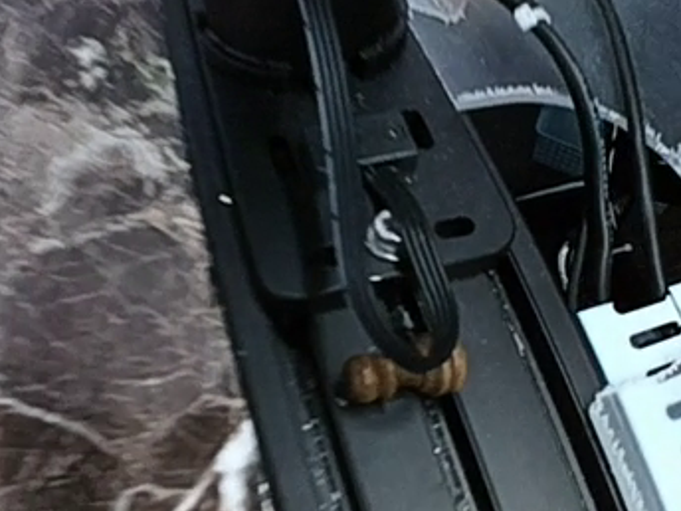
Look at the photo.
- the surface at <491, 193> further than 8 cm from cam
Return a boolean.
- true
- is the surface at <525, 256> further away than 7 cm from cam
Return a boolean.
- true
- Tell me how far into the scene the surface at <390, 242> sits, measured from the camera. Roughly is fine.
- It's 17 cm away.
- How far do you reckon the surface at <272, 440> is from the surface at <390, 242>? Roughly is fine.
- Looks like 6 cm.
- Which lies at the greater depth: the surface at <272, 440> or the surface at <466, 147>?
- The surface at <466, 147>, I'd say.
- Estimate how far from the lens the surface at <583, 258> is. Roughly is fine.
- The surface at <583, 258> sits about 19 cm away.
